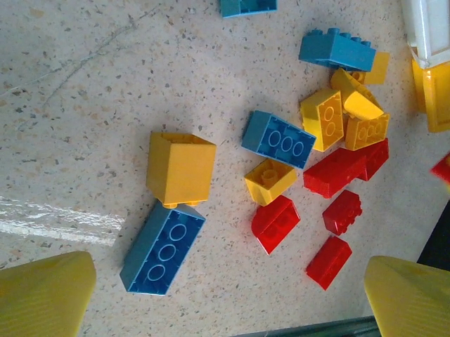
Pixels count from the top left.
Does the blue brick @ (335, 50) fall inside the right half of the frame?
yes
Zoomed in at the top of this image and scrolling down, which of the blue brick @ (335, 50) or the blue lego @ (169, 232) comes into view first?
the blue brick
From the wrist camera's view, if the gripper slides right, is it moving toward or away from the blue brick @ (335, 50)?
toward
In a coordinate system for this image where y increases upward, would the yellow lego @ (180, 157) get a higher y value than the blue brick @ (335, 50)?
no
